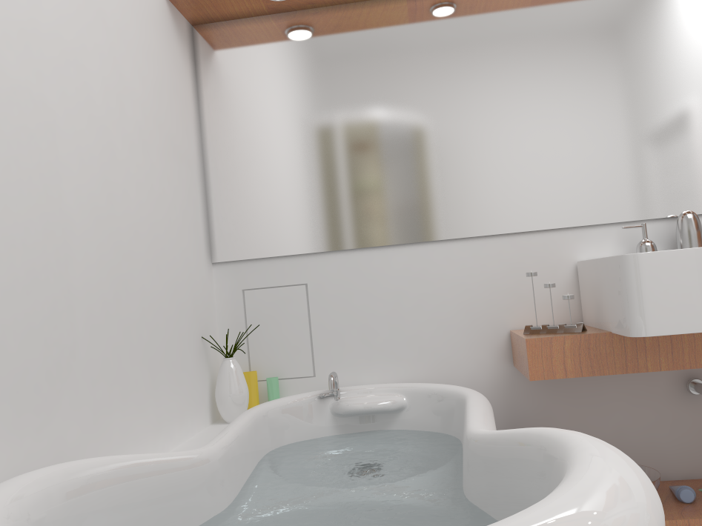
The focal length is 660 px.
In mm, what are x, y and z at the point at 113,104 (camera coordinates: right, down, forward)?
(-622, -417, 1719)

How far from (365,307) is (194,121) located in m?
0.91

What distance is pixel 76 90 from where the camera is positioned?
153 centimetres

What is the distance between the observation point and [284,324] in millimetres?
2363

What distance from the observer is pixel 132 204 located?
1773 millimetres

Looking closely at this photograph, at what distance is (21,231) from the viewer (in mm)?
1269

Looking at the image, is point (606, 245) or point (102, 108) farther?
point (606, 245)

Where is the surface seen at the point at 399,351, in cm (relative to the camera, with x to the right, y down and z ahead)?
(17, 31, 231)

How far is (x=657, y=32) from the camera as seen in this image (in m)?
2.24

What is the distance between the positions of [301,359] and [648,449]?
47.8 inches

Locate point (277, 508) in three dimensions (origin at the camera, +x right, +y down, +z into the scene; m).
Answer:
(-0.16, 0.54, 1.46)

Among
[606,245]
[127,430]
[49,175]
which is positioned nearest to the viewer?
[49,175]

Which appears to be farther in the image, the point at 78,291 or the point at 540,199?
the point at 540,199

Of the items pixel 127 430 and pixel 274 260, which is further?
pixel 274 260

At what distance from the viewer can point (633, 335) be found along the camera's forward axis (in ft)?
5.65

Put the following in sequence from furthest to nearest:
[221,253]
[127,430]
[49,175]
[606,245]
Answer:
[221,253] → [606,245] → [127,430] → [49,175]

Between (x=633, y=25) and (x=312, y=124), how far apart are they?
115 centimetres

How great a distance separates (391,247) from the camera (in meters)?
2.33

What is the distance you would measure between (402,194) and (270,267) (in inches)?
21.3

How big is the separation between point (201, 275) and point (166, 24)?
2.76 feet

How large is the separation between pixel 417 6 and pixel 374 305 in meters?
1.08

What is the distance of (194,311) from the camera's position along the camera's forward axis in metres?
2.17

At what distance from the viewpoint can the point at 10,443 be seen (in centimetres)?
118
